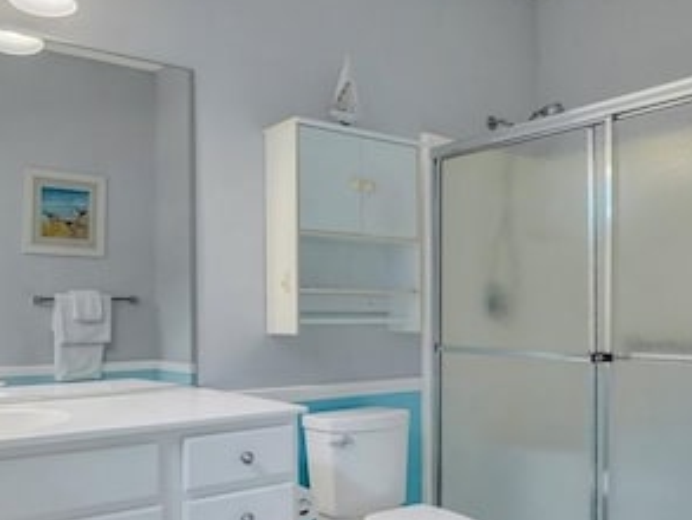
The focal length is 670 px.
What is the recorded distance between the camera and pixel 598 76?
3.21 meters

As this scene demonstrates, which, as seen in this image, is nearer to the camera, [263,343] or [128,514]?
[128,514]

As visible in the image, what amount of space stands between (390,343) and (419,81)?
3.53 ft

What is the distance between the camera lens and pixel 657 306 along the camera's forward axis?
7.63 feet

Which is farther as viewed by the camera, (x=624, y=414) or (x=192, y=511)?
(x=624, y=414)

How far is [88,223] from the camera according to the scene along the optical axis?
6.26 ft

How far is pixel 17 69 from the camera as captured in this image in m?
1.80

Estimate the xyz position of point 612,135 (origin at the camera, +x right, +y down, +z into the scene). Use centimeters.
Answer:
(85, -39, 243)

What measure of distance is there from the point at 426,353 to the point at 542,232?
65 cm

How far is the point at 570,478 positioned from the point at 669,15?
188cm

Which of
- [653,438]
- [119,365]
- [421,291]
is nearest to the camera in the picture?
[119,365]

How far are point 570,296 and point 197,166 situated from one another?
1.38 m

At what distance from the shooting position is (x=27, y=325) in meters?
1.76

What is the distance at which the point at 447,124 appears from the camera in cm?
299

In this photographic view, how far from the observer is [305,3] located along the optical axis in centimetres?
254

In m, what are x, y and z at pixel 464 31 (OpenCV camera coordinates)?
(0.48, -0.96, 3.11)

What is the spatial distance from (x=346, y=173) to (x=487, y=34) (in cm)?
121

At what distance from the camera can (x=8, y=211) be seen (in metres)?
1.75

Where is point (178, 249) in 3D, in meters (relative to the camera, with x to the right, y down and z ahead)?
(-0.54, -0.03, 2.09)

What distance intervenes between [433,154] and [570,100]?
808 millimetres

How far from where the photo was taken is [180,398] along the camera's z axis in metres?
1.83

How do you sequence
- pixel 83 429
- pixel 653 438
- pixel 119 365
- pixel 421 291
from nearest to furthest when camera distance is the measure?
pixel 83 429 < pixel 119 365 < pixel 653 438 < pixel 421 291

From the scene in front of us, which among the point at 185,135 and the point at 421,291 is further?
the point at 421,291
